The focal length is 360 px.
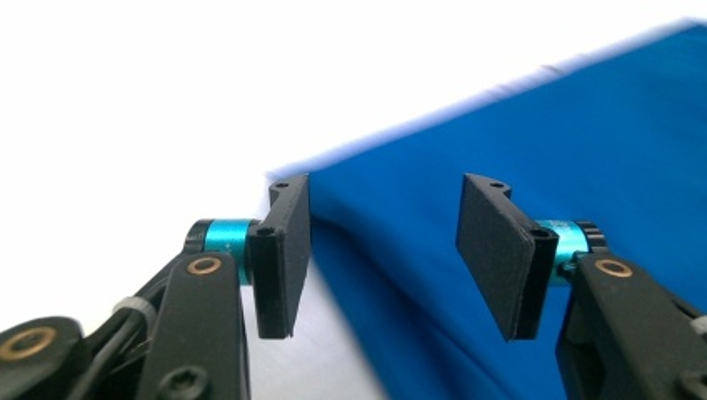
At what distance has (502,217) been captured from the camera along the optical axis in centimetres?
8.4

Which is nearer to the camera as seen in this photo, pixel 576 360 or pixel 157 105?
pixel 576 360

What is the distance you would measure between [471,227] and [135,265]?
0.373 feet

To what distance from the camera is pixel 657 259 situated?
16.5cm

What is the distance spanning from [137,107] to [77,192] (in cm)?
4.6

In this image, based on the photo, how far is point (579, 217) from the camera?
0.171 metres

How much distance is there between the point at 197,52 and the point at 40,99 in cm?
7.0

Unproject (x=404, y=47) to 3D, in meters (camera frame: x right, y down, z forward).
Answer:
(0.030, -0.090, 0.213)

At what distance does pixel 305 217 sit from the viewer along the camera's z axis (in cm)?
10.2

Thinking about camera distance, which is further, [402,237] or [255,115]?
[255,115]

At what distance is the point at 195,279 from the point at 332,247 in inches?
3.19

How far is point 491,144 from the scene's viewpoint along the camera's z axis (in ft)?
0.608

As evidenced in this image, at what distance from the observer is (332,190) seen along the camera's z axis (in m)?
0.155

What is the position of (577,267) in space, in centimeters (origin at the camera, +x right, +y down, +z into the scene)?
(4.4, 1.3, 7.1)

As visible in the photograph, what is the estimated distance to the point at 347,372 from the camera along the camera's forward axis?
0.120 meters

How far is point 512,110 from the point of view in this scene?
199mm

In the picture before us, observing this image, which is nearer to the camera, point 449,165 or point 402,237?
point 402,237

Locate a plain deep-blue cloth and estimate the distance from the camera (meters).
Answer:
(541, 167), 0.182 meters
